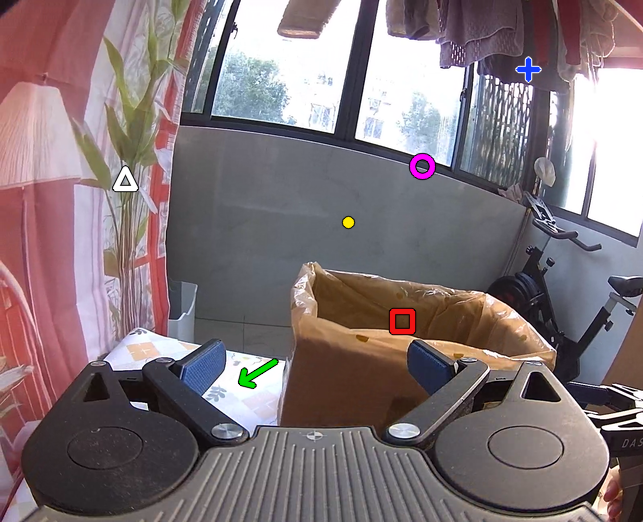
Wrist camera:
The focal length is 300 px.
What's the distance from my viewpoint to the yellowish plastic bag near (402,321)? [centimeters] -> 43.5
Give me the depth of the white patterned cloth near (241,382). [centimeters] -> 47.4
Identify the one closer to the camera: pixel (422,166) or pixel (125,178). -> pixel (125,178)
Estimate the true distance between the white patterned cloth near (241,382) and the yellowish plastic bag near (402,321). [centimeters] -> 28.0
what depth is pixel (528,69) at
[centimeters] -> 93.5
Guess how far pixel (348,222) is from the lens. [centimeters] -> 152.0
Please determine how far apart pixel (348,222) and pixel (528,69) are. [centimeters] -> 128.7
